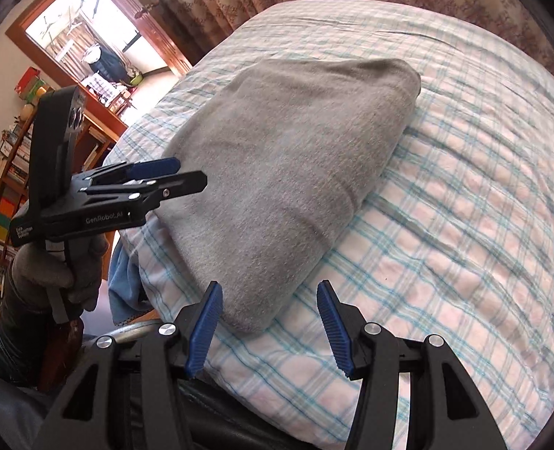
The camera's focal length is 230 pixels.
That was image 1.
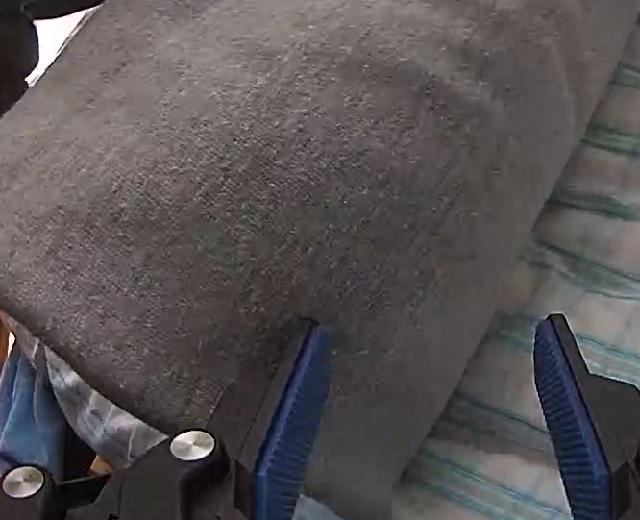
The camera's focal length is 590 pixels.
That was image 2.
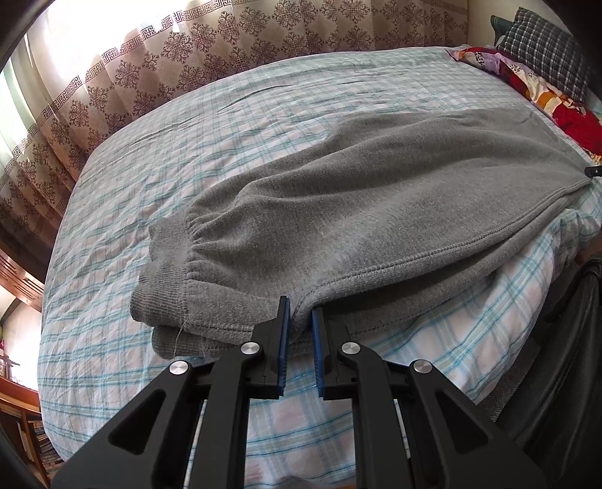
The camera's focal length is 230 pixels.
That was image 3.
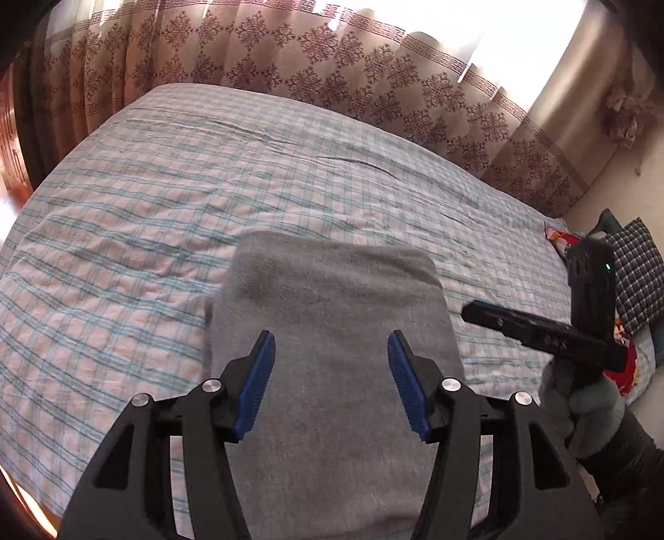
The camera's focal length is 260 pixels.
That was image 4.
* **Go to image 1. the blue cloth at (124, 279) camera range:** 12 inches
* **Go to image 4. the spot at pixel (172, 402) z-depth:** 3 inches
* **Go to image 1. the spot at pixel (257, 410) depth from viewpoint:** 5 inches
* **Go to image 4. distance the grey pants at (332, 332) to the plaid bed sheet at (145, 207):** 10 inches
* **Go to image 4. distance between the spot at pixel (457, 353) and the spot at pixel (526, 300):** 13 inches
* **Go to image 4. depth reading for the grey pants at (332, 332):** 8 inches
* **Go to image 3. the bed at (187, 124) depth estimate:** 16 inches
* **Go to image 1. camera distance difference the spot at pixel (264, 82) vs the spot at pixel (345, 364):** 6 inches
